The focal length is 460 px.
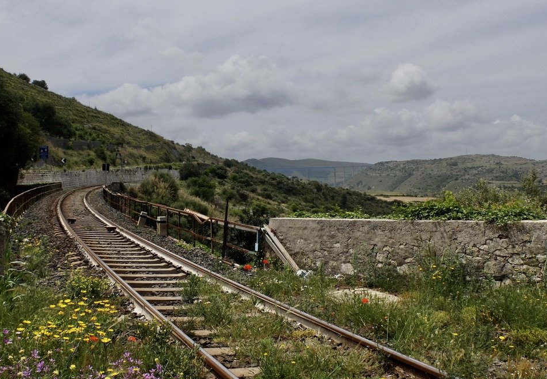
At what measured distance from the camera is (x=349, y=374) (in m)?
4.25

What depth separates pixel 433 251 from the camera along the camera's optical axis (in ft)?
26.1

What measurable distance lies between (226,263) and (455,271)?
528 centimetres

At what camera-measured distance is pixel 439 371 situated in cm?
399

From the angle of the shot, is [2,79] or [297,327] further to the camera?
[2,79]

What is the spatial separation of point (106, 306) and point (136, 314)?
0.40 m

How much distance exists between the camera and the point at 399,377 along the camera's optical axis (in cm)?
430

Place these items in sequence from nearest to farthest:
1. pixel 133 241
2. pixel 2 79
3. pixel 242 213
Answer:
pixel 133 241
pixel 242 213
pixel 2 79

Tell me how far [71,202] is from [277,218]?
71.0ft

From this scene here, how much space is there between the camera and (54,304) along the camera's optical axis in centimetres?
558

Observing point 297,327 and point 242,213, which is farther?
point 242,213

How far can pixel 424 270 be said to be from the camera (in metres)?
7.80

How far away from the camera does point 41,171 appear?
47.9 meters

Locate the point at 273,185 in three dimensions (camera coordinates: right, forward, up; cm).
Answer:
(-6, 7982, 63)

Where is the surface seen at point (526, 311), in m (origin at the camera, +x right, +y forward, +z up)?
(3.00, 5.49, -1.44)

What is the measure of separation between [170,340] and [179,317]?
1.19 meters

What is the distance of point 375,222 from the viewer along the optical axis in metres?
9.12

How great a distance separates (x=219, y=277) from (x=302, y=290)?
1.69 meters

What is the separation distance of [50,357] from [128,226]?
48.9ft

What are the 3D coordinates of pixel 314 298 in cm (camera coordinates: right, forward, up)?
(62, 699, -166)

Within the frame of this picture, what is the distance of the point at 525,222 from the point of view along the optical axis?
6.94m

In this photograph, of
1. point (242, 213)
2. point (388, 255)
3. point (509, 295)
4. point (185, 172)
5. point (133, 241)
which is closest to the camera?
point (509, 295)

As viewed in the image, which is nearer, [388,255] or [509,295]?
[509,295]
